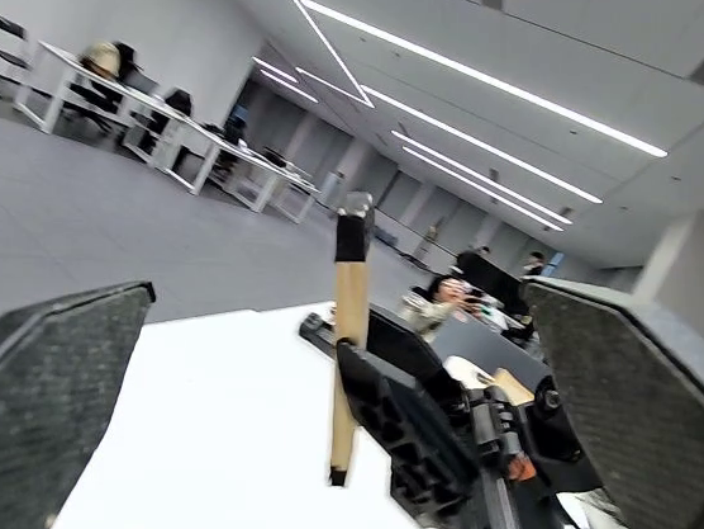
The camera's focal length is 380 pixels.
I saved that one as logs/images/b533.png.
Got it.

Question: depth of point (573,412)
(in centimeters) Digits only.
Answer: 7.5

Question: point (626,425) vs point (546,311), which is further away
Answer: point (546,311)

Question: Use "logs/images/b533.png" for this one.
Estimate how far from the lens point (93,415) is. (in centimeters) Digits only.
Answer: 7.5

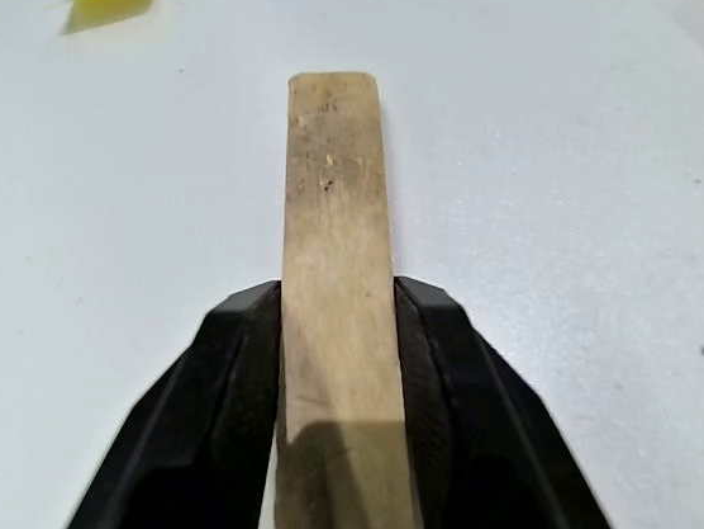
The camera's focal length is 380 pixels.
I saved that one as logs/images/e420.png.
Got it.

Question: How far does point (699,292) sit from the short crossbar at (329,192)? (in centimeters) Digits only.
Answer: 10.3

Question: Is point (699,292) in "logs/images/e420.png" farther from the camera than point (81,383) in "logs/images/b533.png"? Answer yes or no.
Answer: yes

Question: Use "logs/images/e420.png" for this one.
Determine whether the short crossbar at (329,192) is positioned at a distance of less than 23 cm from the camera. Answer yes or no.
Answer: yes

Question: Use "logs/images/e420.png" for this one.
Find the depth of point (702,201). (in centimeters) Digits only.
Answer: 11.2

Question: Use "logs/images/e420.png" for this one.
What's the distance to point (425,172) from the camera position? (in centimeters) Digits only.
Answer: 12.8

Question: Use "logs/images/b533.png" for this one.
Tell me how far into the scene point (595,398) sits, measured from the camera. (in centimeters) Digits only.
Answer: 6.7

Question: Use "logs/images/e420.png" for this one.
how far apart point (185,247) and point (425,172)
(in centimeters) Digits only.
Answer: 8.2

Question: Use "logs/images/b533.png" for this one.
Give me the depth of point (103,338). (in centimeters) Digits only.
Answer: 7.7

